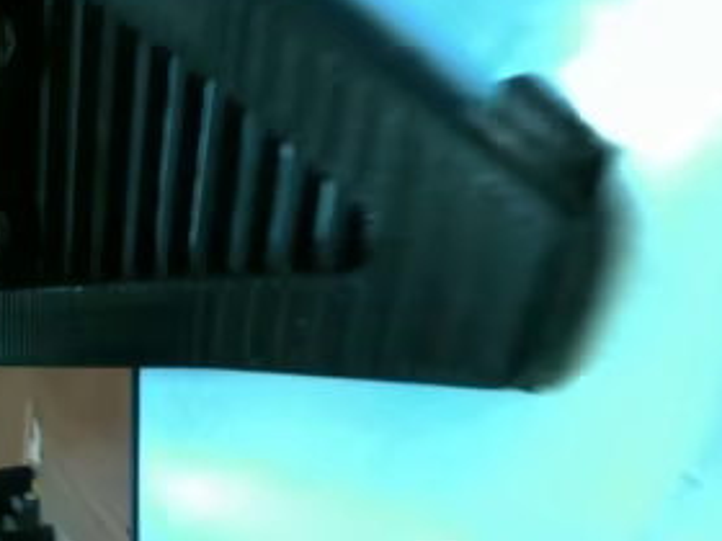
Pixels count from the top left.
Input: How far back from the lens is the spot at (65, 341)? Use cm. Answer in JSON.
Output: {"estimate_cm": 8.8}
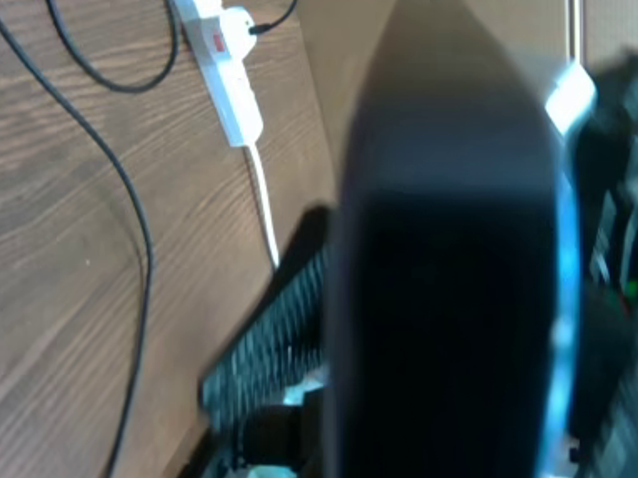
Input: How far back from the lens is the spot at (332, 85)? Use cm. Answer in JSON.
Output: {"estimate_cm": 95.6}
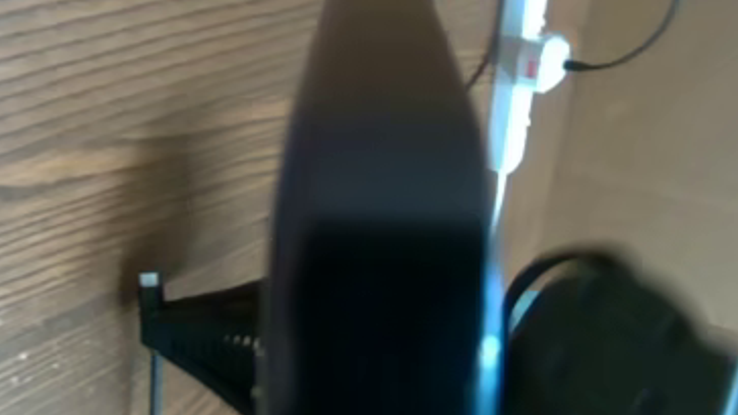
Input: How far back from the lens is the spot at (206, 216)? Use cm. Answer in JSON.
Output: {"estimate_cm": 34.4}
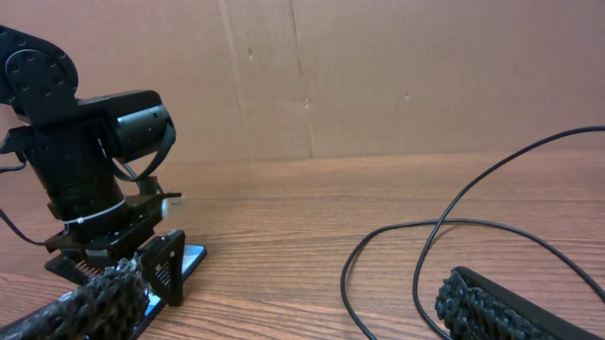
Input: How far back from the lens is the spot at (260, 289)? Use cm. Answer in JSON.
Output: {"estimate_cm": 34.4}
